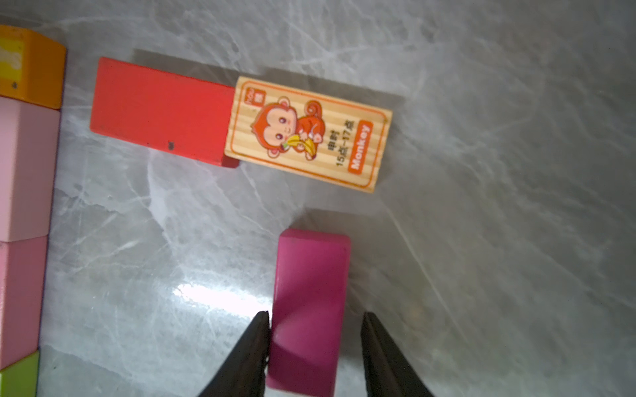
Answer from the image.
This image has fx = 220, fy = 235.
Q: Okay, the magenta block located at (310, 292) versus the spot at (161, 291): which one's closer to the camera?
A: Looks like the magenta block located at (310, 292).
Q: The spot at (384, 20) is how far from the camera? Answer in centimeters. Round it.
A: It's about 9 cm away.
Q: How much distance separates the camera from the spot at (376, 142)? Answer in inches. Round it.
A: The depth is 3 in.
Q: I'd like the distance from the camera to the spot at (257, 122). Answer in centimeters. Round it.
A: Looks like 9 cm.
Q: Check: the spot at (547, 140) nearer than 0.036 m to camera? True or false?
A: false
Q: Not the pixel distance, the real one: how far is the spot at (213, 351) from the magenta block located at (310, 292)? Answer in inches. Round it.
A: Just about 3 in.
